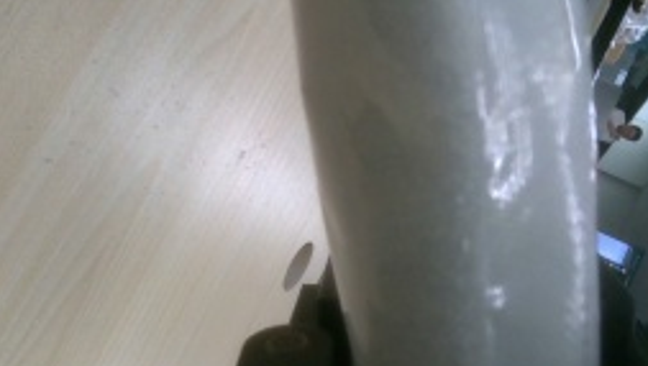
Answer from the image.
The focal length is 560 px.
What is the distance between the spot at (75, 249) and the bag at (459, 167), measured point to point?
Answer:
approx. 228 mm
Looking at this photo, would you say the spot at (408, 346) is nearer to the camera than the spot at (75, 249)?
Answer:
yes
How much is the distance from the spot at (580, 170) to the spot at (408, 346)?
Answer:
approx. 29 mm
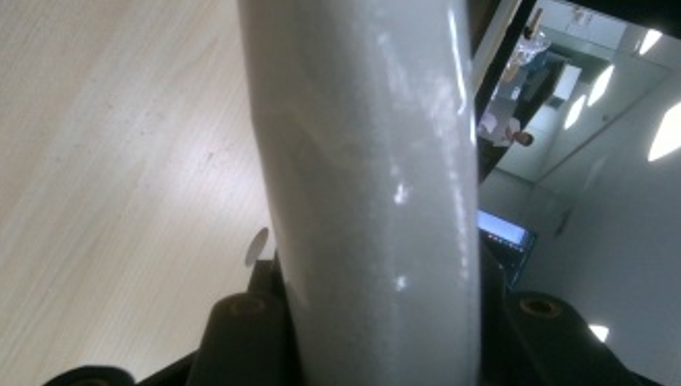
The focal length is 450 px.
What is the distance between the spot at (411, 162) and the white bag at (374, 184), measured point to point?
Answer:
approx. 6 mm
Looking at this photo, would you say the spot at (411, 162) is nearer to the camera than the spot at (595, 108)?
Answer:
yes
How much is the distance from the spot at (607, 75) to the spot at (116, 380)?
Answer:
approx. 3805 mm
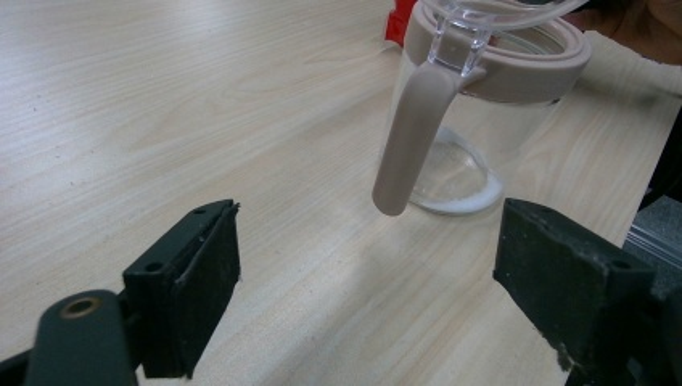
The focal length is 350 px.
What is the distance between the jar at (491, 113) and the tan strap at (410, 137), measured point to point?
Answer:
approx. 43 mm
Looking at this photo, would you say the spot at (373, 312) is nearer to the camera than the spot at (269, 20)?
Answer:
yes
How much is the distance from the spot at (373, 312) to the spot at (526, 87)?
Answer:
approx. 114 mm
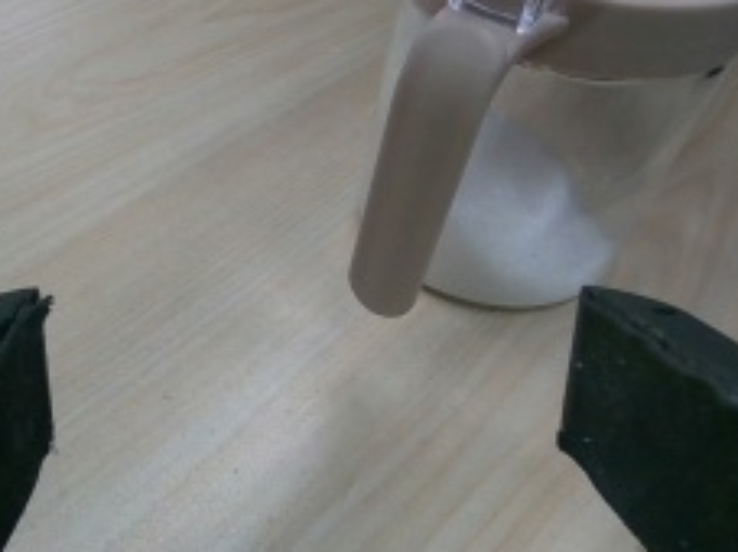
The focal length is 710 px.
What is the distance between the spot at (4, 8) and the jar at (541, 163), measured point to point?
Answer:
approx. 241 mm
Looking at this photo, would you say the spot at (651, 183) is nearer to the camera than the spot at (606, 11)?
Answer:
no
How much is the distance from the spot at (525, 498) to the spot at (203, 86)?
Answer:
approx. 184 mm
